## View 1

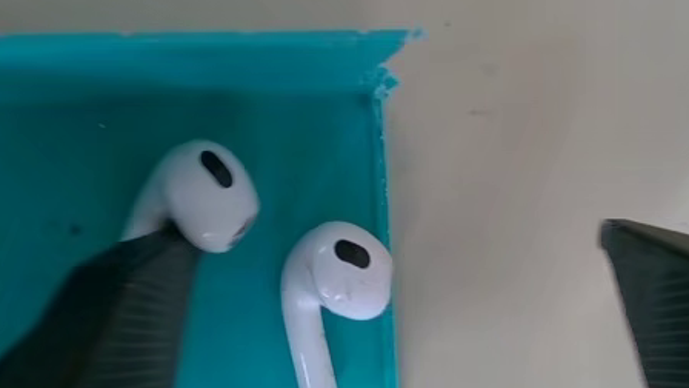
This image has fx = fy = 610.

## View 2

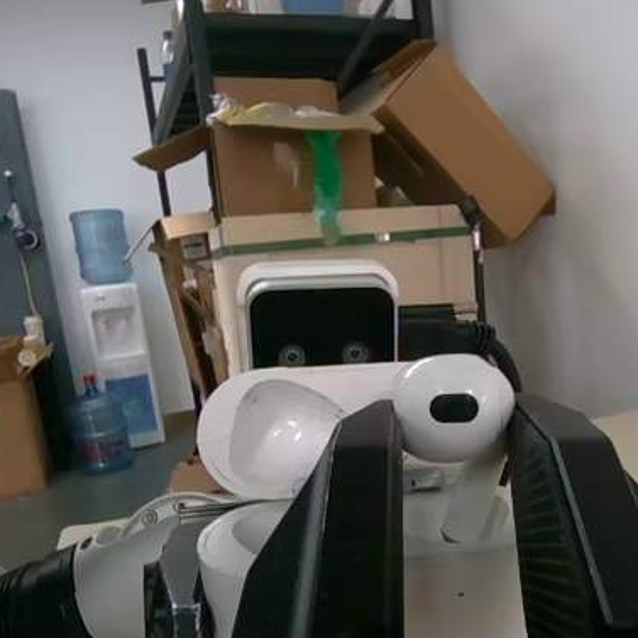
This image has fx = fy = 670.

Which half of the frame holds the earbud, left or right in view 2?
Right
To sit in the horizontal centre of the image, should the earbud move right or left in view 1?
Right
